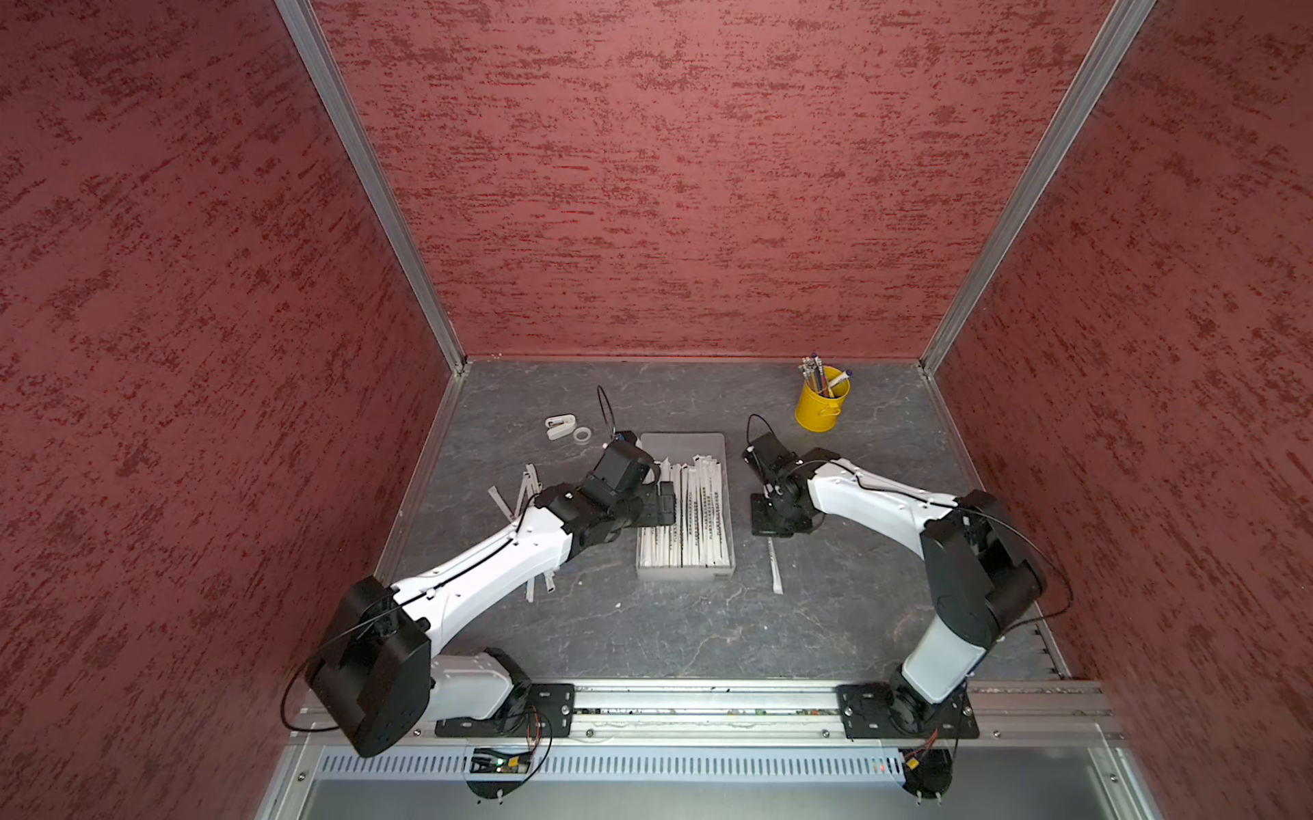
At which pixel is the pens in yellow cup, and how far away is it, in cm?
(810, 367), 97.7 cm
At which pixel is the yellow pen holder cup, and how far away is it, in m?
(815, 412), 1.051 m
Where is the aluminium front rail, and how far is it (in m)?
(1063, 710), 0.775 m
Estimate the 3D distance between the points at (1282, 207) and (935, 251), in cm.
51.3
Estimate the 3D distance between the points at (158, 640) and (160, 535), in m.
0.116
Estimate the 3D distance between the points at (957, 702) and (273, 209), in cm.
123.8
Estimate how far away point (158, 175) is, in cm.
53.6
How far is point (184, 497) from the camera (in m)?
0.570
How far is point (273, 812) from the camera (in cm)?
68.7
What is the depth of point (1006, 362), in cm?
100.2
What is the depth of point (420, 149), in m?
0.874
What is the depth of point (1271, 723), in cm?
56.0
